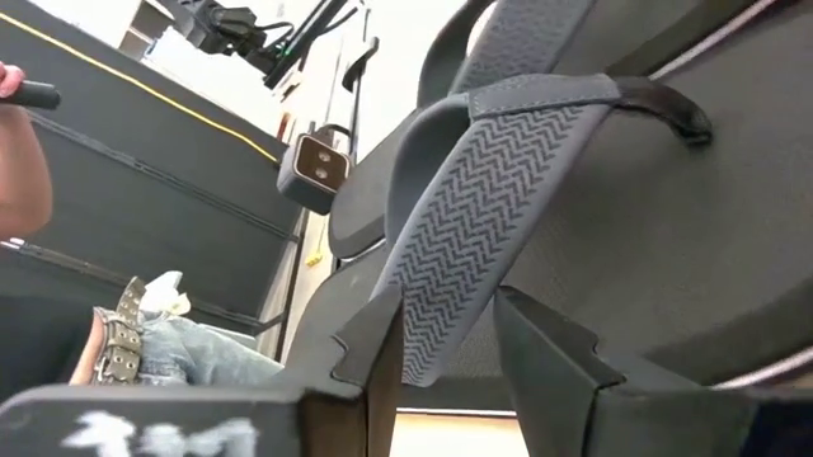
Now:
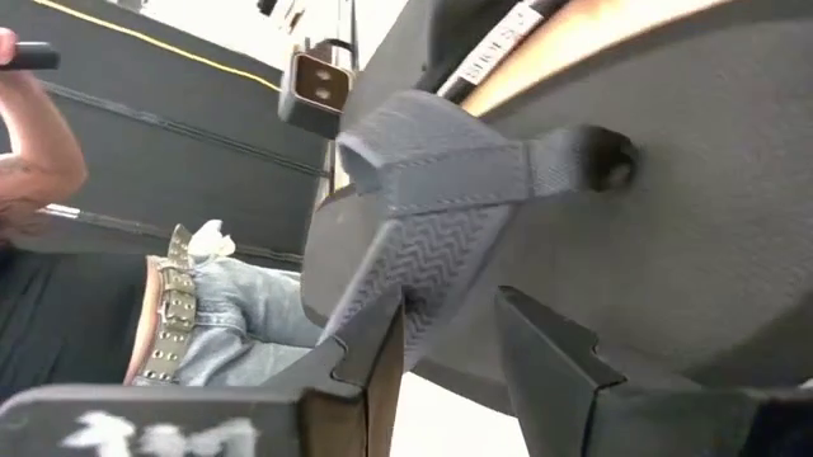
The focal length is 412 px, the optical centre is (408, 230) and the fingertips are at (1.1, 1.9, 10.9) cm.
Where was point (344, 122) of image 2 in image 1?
[339, 202]
